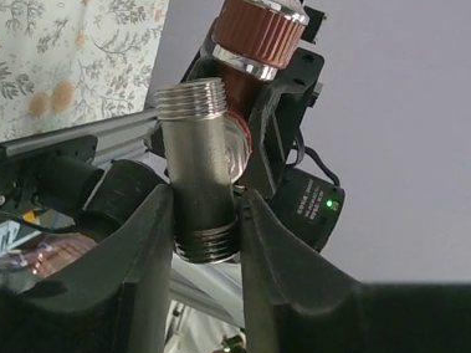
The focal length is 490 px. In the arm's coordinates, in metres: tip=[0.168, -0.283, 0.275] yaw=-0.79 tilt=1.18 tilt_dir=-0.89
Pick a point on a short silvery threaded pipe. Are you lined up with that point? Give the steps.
Short silvery threaded pipe: at (193, 107)
Spot straight below the gripper: left of the image
Error right in the image ≈ 0.010 m
Error up in the image ≈ 0.029 m
Image right, in the arm's axes = (cos(yaw), sin(yaw)) = (cos(-0.79), sin(-0.79)) = (0.704, -0.710)
Image up, in the arm's axes = (-sin(yaw), cos(yaw)) = (0.710, 0.704)
Move = error right · image right + error up · image up = 0.010 · (0.704, -0.710) + 0.029 · (0.710, 0.704) = (0.028, 0.013) m
Target = tip + move = (0.168, -0.283) + (0.028, 0.013) = (0.196, -0.270) m
Distance to move = √(0.028² + 0.013²) = 0.031 m
Lined up (within 0.02 m)? 0.031 ≥ 0.02, so no
